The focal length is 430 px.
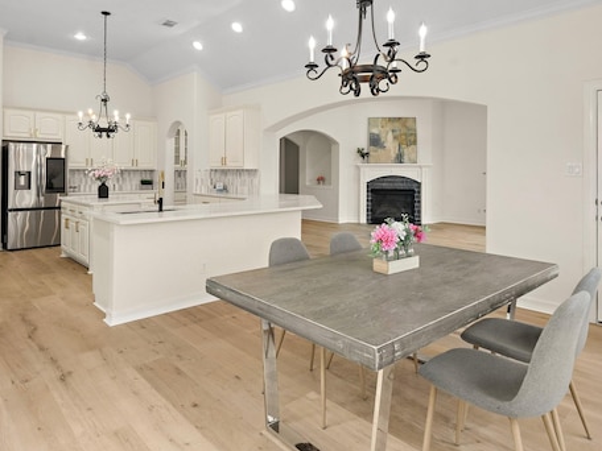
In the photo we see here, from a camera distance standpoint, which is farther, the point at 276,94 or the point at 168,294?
the point at 276,94

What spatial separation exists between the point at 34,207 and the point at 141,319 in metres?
3.99

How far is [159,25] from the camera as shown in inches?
238

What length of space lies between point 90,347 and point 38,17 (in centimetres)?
504

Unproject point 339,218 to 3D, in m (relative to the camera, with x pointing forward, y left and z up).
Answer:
(10.32, -0.89, 0.18)

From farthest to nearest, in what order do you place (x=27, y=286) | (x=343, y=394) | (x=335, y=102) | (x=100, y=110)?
(x=100, y=110) → (x=335, y=102) → (x=27, y=286) → (x=343, y=394)

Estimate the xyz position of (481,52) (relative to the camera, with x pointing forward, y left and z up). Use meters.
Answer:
(4.34, -1.76, 1.71)

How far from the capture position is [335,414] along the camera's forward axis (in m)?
2.37

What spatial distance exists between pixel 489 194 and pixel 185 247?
10.0 ft

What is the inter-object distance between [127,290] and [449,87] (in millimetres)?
3771

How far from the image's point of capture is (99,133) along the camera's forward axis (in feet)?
19.6

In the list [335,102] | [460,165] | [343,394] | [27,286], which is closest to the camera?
[343,394]

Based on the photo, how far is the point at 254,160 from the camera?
6.92 meters

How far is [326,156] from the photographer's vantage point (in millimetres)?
11237

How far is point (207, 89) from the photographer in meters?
7.47

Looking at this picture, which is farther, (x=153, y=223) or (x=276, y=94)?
(x=276, y=94)

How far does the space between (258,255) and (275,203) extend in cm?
65

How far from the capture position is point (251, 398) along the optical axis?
2.48 metres

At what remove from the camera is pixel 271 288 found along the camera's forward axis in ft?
6.49

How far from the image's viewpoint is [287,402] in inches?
97.7

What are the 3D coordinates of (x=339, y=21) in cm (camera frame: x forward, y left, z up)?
(489, -44, 233)

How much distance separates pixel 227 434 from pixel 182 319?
1747 mm

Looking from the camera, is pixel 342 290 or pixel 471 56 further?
pixel 471 56
